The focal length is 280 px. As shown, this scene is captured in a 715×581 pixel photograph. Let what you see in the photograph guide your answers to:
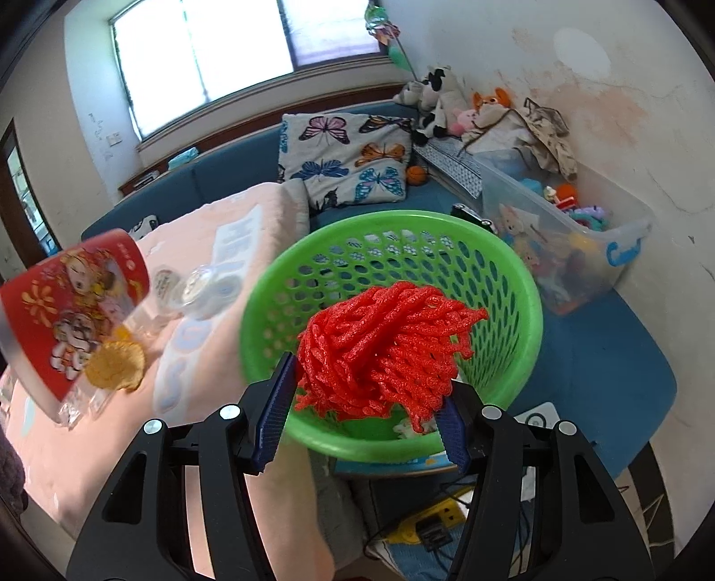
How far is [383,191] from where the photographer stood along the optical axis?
1.017m

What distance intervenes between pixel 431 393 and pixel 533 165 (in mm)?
827

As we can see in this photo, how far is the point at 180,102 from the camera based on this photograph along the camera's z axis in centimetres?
138.5

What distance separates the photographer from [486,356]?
28.7cm

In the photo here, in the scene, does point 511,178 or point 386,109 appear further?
point 386,109

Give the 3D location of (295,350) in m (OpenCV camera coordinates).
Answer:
(-0.071, 0.068, 0.289)

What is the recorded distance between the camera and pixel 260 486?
143 mm

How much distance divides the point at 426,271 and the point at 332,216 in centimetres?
75.2

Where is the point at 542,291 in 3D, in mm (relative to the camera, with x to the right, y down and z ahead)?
(417, 8, 532)

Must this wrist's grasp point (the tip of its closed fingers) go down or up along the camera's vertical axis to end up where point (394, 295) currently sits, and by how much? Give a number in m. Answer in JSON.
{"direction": "up", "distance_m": 0.034}

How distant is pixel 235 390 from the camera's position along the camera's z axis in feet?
0.654

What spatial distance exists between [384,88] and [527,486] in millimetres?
1756

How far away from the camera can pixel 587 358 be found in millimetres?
410

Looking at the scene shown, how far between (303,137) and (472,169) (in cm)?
70.8

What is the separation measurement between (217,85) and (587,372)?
2.450 m

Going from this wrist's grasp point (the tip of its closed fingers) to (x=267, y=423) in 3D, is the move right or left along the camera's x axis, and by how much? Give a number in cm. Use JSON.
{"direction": "left", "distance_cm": 3.0}

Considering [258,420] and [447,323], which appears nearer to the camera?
[258,420]

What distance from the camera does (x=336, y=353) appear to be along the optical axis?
102 mm

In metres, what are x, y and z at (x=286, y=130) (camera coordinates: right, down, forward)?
(-0.328, -0.698, 1.047)

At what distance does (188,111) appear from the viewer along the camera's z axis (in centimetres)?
145.6

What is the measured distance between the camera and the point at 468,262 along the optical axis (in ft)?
0.973

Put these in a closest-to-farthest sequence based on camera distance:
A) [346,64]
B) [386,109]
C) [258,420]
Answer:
[258,420], [386,109], [346,64]

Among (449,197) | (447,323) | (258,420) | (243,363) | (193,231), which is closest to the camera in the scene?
(258,420)

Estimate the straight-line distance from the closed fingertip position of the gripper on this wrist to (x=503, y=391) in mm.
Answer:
99

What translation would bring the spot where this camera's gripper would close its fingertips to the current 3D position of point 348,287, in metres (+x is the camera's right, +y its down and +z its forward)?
(-0.017, -0.038, 0.237)

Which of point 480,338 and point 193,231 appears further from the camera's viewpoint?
point 193,231

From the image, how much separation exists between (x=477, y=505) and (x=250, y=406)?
0.074m
